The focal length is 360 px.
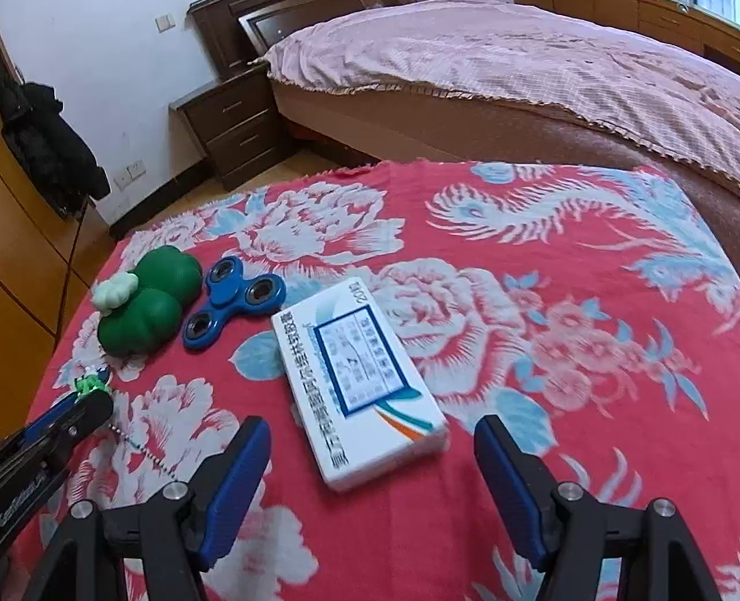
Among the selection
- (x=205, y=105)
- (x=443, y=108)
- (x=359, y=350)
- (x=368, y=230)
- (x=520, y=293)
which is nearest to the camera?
(x=359, y=350)

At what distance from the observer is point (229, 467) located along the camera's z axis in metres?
0.084

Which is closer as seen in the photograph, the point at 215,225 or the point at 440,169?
the point at 440,169

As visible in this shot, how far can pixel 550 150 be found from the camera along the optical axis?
0.557 m

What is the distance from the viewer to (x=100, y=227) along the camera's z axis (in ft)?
4.506

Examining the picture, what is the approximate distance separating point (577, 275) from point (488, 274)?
0.051m

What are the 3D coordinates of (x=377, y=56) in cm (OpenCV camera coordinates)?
(2.3, -75.9, 90.7)

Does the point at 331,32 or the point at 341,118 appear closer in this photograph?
the point at 341,118

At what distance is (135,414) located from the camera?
0.175 metres

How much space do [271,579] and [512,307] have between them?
0.547 feet

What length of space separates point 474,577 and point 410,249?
0.568 ft

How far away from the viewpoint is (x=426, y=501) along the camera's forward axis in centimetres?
11.8

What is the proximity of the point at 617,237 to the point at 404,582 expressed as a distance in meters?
0.219

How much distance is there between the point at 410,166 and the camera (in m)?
0.270

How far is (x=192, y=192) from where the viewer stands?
1.690 metres

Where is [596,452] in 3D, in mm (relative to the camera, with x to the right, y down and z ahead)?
(92, 59, 112)

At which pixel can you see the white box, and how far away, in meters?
(360, 376), 0.137 meters

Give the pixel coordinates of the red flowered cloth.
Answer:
(668,453)

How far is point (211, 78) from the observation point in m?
1.451
